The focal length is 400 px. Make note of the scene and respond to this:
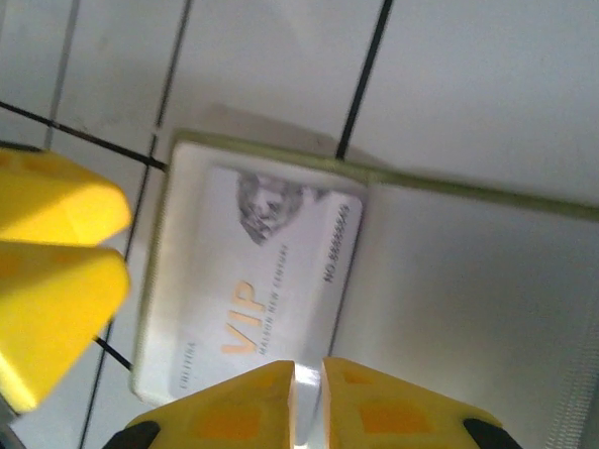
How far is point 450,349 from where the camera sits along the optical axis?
0.359 ft

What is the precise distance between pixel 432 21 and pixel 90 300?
0.129m

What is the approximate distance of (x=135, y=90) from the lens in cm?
20.2

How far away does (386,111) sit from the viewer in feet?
0.433

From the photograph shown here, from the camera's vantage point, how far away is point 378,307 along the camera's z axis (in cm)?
12.0

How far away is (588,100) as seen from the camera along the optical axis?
103 mm

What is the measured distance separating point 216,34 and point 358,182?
9.8cm

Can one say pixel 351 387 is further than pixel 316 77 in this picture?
No

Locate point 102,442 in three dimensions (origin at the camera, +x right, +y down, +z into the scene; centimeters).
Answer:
(-10.3, 11.4, 20.4)

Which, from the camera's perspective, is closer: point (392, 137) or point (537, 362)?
point (537, 362)

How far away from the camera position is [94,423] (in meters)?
0.208

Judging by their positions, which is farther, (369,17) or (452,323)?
(369,17)

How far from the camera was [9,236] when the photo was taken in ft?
0.420

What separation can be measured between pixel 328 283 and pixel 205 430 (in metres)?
0.067

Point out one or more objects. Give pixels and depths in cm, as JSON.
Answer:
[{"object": "pale card", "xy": [259, 281], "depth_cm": 13.2}]

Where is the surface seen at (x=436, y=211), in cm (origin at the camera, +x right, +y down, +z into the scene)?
(4.0, -0.4, 11.6)

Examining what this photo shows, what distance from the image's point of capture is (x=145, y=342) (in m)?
0.145

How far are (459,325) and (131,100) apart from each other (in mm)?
185
